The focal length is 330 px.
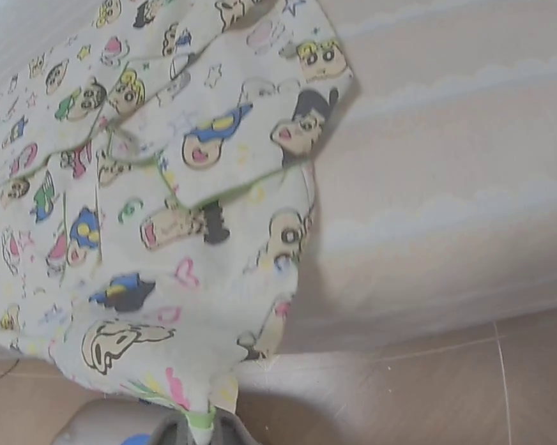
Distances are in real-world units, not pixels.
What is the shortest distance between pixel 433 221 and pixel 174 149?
0.537 ft

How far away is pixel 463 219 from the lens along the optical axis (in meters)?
0.178

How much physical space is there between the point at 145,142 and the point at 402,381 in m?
0.519

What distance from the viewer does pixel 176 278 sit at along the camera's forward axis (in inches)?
6.96

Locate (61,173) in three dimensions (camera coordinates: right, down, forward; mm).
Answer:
(-204, -51, 269)

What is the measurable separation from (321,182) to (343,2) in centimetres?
16.7

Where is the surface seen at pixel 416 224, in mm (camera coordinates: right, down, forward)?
(76, 1, 184)

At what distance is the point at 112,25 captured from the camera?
341 millimetres

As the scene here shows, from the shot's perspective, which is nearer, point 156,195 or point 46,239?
point 156,195

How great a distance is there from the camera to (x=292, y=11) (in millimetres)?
247

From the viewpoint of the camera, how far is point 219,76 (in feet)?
0.800

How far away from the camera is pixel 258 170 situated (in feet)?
0.649

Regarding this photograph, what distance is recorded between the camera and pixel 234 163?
7.92 inches

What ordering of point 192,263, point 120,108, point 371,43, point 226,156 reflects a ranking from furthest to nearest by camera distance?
point 120,108 → point 371,43 → point 226,156 → point 192,263

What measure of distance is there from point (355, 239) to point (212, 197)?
87 mm

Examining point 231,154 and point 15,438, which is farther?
point 15,438

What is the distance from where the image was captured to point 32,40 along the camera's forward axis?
1.533 feet

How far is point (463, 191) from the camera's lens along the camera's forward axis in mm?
180

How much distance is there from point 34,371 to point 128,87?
2.849 feet

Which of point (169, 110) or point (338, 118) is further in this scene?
point (169, 110)

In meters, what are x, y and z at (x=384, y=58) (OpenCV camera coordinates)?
(0.077, -0.113, 0.222)

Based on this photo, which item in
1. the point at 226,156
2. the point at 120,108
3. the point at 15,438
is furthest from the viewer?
the point at 15,438

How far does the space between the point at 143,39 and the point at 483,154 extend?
1.043ft
